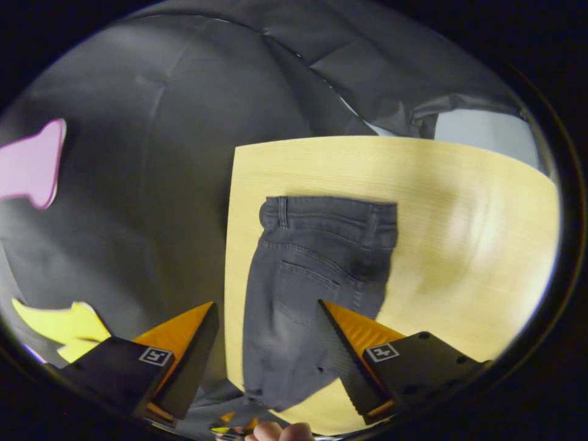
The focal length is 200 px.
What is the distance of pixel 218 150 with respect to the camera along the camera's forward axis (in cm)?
34.6

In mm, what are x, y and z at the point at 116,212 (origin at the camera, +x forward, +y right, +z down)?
(209, -267, -16)

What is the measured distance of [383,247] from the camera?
0.620ft

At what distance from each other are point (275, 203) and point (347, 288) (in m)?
0.164

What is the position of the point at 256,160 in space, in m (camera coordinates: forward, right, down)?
(0.326, -0.062, -0.119)

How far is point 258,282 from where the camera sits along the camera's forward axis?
319 mm

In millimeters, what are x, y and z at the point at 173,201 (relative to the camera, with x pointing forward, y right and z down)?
(294, -207, -40)

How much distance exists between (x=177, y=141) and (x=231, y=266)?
30.6 cm

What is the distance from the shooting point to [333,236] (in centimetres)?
22.5

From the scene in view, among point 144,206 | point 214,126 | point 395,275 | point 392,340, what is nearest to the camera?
point 392,340

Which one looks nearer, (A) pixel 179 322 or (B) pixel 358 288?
(A) pixel 179 322

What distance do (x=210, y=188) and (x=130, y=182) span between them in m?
0.161

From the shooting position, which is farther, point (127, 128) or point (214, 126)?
point (214, 126)

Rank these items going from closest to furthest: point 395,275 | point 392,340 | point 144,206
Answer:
point 392,340, point 395,275, point 144,206

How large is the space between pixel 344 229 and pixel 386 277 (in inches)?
3.00

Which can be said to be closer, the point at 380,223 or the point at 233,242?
the point at 380,223

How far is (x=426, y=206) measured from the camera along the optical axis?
0.518 feet

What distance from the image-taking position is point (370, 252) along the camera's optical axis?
0.196 m

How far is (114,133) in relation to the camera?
0.563ft

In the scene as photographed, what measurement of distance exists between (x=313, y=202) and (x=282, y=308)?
0.602 feet

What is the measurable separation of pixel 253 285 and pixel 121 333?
0.315 meters

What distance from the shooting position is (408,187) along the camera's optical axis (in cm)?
17.1

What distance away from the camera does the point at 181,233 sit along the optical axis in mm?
321
